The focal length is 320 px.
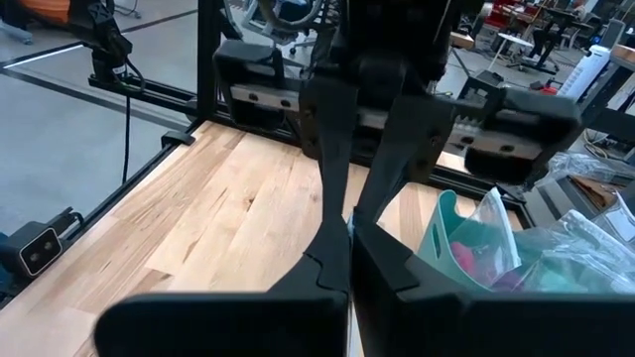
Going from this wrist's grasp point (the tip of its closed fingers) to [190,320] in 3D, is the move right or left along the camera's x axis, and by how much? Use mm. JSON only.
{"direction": "left", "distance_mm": 24}

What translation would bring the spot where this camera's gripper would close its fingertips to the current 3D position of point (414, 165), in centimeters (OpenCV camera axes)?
(4.7, -2.5, 7.8)

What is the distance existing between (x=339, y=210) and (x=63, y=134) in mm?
2109

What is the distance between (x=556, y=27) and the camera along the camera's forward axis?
4386 mm

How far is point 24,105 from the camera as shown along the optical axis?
6.054 feet

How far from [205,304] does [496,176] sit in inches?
7.99

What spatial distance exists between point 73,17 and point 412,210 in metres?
0.779

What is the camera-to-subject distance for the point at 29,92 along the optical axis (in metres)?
1.962

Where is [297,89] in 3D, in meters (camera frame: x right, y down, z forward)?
(-0.012, -0.054, 0.201)

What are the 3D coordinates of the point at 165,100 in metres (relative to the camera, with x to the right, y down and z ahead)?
(-0.348, -0.173, 0.738)

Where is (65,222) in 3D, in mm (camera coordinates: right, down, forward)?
(-321, 61, 408)

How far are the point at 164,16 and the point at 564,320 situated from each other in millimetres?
4323

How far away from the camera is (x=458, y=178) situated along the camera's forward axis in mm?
741

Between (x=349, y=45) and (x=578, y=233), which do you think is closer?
(x=349, y=45)

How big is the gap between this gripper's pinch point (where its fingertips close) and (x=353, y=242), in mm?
24

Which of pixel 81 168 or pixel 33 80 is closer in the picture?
pixel 81 168

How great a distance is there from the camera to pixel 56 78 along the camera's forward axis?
2.160 m

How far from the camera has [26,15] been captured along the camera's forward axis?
2.404m

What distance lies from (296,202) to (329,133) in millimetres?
425

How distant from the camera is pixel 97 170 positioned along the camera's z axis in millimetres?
1571

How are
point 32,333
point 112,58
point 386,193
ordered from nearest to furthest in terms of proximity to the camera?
point 386,193 < point 32,333 < point 112,58

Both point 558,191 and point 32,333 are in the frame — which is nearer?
point 32,333

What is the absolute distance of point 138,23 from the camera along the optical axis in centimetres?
322.5

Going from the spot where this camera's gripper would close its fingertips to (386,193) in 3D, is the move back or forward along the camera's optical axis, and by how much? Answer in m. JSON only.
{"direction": "forward", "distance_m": 0.042}

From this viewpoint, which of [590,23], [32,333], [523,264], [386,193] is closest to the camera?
[386,193]

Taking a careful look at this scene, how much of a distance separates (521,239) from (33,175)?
1.881 meters

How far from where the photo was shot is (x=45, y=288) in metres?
0.366
